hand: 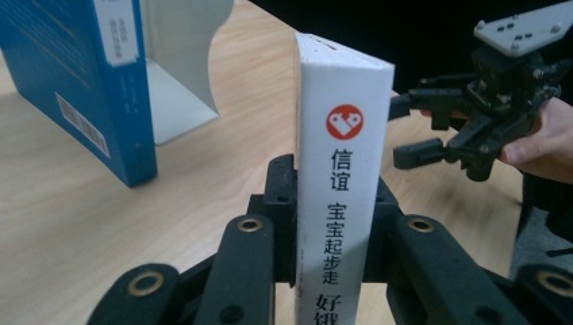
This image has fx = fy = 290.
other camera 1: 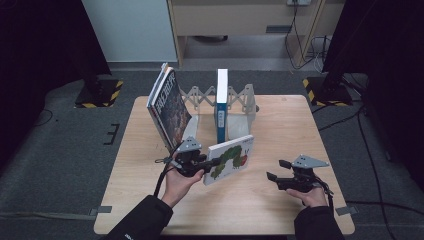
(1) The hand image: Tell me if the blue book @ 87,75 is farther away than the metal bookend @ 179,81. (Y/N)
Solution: N
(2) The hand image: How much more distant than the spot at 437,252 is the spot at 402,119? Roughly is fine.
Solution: Close to 38 cm.
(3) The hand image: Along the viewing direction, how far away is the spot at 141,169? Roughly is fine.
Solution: 25 cm, roughly.
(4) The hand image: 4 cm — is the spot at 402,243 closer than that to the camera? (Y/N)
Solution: N
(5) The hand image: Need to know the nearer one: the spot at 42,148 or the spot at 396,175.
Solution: It looks like the spot at 42,148 is nearer.
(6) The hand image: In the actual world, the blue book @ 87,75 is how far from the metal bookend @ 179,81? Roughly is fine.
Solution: Estimated: 18 cm.
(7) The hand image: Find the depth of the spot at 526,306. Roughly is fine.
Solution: Estimated at 6 cm.
